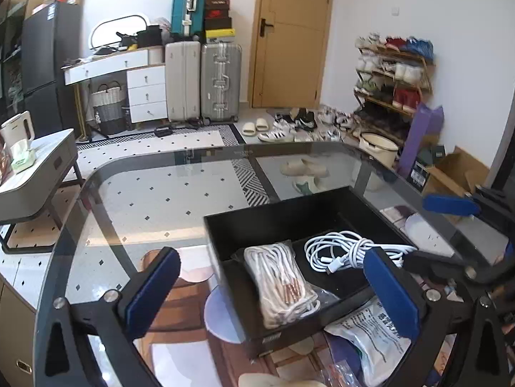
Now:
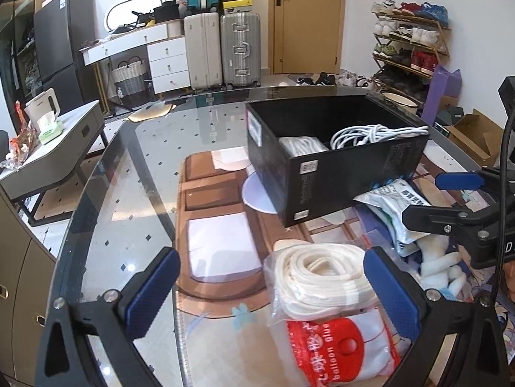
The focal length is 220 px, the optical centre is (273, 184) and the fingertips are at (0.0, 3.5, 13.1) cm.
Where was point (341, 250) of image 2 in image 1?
out of view
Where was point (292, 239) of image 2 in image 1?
[256, 372]
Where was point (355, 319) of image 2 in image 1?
out of view
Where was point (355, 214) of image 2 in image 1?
[325, 340]
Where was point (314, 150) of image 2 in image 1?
[283, 270]
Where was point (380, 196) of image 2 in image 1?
[353, 331]
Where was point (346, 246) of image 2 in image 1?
[313, 386]
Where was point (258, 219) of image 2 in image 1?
[221, 349]
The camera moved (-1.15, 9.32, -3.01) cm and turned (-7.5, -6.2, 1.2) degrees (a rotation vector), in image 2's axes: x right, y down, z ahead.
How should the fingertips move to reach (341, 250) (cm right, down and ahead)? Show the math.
Match in image 1: out of view, so can't triangulate
Depth by eye ≈ 15.7 cm
Right of the camera ≈ 5.3 cm
Down from the camera ≈ 5.1 cm
From the fingertips = (right, down, depth) - fingertips = (5.3, 5.1, 15.7) - (0.0, 3.5, 13.1) = (5.3, 1.6, 2.6) cm
Between the fingers? no
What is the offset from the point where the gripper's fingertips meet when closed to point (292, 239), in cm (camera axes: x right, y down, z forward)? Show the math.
Match in image 1: (256, 372)
Lens distortion: too large to triangulate
Depth by eye ≈ 18.5 cm
Right of the camera = (x - centre x) * depth / focal length = (292 - 273) * 18.5 / 220 = 1.6 cm
Down from the camera = (y - centre y) * depth / focal length = (239 - 184) * 18.5 / 220 = 4.6 cm
From the fingertips = (right, down, depth) - fingertips = (1.6, 4.6, 18.5) - (0.0, 3.5, 13.1) = (1.6, 1.1, 5.4) cm
Between the fingers? no
